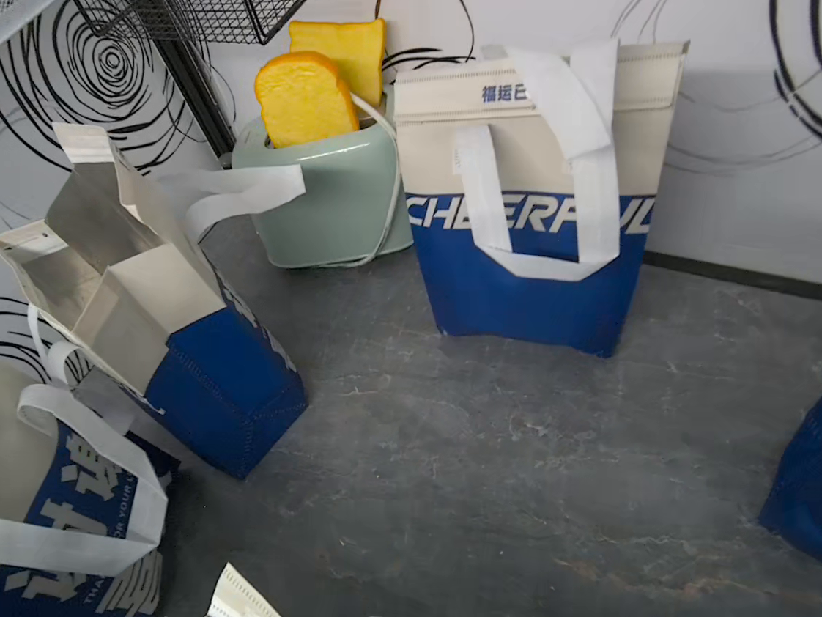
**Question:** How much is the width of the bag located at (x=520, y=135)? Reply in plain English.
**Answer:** 19.3 cm or so.

